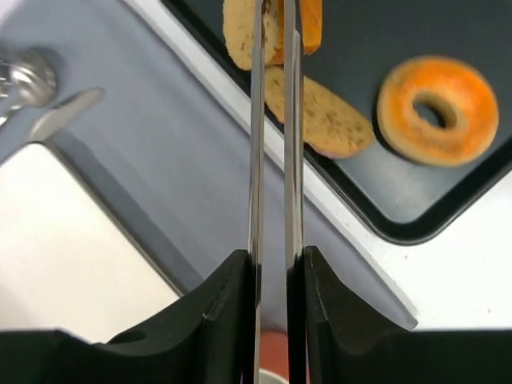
The vertical direction in the picture that takes the glazed donut to the black tray at (483, 8) is up.
With the camera unmoved, the horizontal direction the black tray at (483, 8) must move in to be centred is left.
